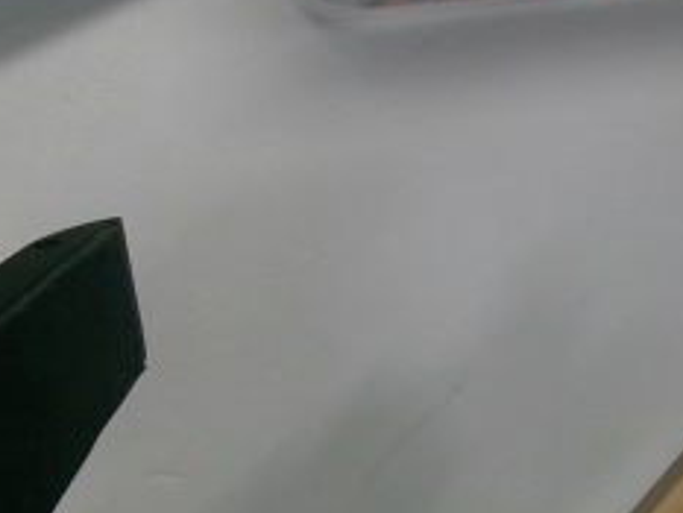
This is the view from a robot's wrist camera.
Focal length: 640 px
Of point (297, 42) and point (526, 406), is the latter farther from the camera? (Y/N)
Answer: N
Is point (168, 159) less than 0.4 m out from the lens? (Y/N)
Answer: Y
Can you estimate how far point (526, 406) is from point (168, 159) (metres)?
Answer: 0.12 m
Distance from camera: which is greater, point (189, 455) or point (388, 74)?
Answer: point (388, 74)
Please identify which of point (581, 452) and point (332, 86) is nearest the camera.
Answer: point (581, 452)
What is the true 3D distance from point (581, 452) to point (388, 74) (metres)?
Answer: 0.13 m
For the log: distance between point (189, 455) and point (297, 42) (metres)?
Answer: 0.14 m
